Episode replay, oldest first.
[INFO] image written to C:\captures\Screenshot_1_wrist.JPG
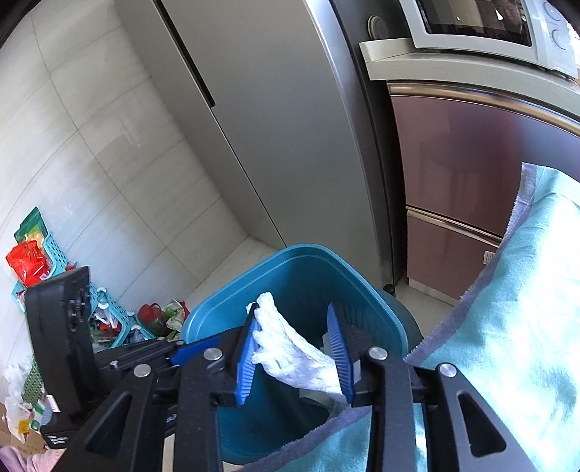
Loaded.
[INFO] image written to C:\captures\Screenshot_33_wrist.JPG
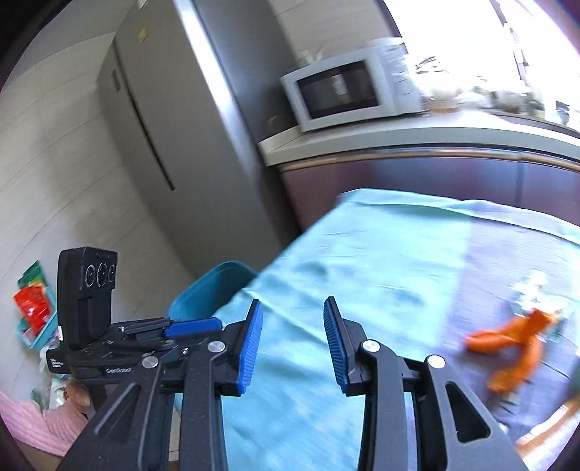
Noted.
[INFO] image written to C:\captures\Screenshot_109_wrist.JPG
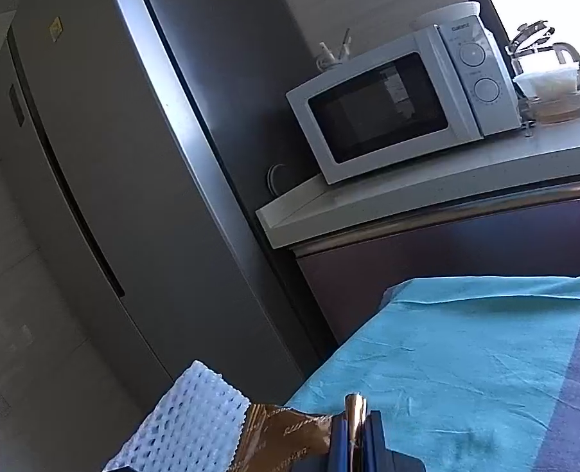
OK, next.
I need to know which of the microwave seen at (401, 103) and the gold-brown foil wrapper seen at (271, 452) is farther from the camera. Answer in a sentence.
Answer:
The microwave is further away.
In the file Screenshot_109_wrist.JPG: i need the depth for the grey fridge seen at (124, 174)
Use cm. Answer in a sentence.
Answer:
It's 80.4 cm away.
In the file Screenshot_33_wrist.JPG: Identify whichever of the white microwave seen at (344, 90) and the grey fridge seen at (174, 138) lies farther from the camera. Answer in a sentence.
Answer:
That's the grey fridge.
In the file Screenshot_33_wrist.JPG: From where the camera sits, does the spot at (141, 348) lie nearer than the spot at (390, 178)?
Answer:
yes
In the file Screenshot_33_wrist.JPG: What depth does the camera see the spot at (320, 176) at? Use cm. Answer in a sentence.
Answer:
It's 62.8 cm away.
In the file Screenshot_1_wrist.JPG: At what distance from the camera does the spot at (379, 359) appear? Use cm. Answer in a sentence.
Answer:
I'd estimate 7.0 cm.
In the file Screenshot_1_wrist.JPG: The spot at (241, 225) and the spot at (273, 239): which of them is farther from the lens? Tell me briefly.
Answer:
Farther: the spot at (241, 225)
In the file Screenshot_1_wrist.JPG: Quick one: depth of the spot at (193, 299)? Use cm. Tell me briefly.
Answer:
Maybe 129.3 cm.
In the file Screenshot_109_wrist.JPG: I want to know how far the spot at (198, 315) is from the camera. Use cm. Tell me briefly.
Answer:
About 87.1 cm from the camera.
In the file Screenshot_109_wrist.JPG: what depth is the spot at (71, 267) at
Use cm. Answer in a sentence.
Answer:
It's roughly 114.0 cm from the lens.
